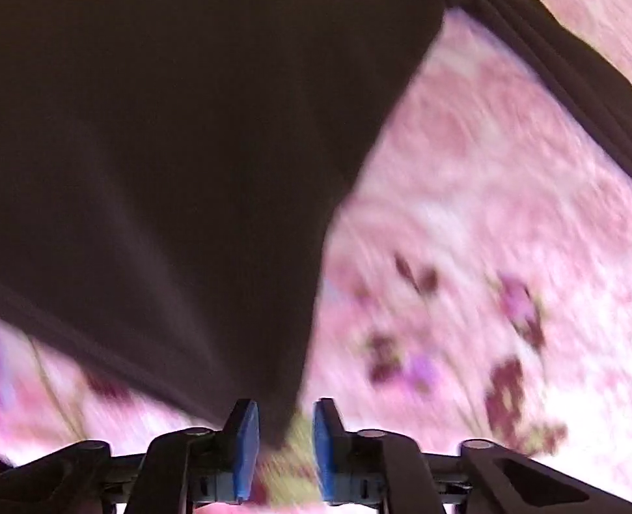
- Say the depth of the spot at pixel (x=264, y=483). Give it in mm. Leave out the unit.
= 214
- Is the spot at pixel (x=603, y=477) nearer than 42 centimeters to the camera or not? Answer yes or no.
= Yes.
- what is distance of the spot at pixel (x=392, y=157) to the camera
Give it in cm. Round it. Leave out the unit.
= 31
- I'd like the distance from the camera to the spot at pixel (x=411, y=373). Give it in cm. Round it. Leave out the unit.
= 26
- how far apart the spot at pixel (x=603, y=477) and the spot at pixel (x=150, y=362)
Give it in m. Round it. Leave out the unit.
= 0.31
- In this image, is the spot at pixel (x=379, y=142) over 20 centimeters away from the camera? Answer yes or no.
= Yes.
